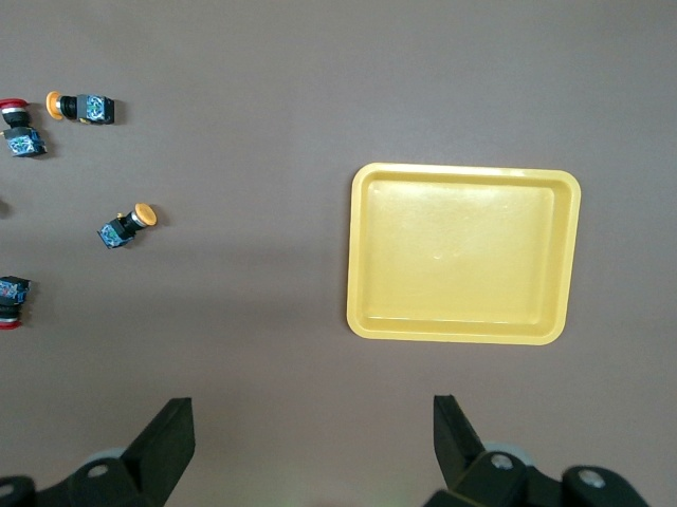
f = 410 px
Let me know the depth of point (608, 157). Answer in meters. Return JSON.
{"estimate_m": 0.607}
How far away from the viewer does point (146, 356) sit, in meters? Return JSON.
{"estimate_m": 0.666}
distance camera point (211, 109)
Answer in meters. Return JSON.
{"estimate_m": 0.607}
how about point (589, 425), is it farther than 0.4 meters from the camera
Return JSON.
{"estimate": true}
